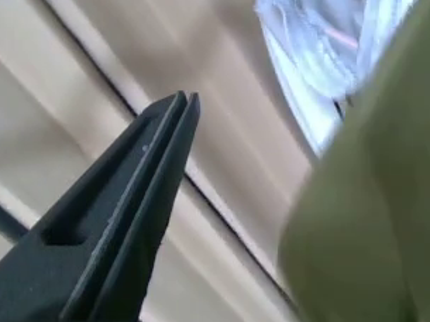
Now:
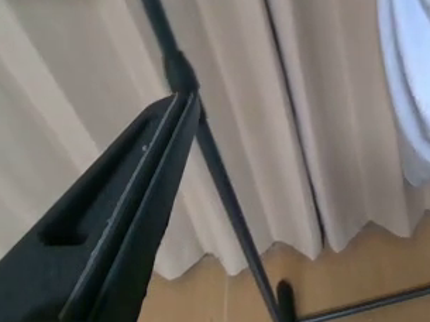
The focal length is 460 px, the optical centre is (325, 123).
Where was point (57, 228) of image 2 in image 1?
on the gripper
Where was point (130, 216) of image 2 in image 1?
on the gripper
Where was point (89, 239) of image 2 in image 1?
on the gripper
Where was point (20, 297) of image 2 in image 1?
on the gripper
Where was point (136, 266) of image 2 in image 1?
on the gripper
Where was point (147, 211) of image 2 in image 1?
on the gripper
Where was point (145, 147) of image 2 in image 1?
on the gripper
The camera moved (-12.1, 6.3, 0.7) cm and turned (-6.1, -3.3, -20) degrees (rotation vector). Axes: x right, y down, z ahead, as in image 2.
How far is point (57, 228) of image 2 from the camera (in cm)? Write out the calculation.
In image 1: it moves with the camera, so can't triangulate
Depth by eye ≈ 9.8 cm
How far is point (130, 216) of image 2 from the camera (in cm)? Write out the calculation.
In image 1: it moves with the camera, so can't triangulate
Depth by eye ≈ 10.6 cm
